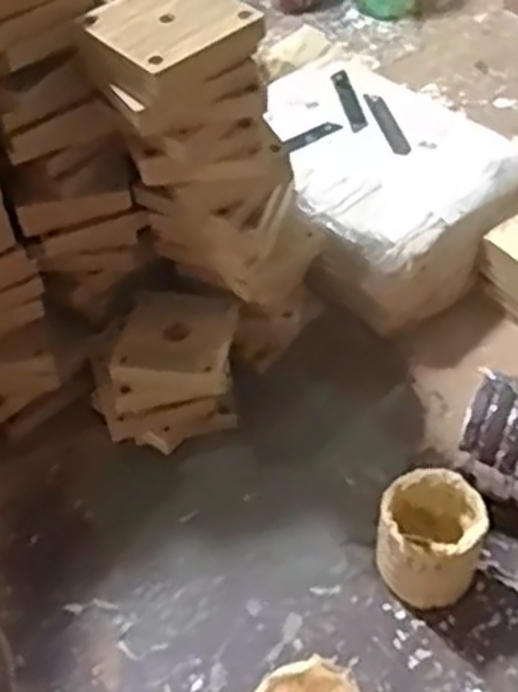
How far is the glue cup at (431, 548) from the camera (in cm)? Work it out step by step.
Endpoints: (430, 468), (430, 611)
Real size: about 9.6 cm
Size in pixels = 611 - 468 = 143 px
Focal length: about 890 px
Distance from the camera = focal length * real size / size in pixels = 890 * 9.6 / 143 = 59.7 cm
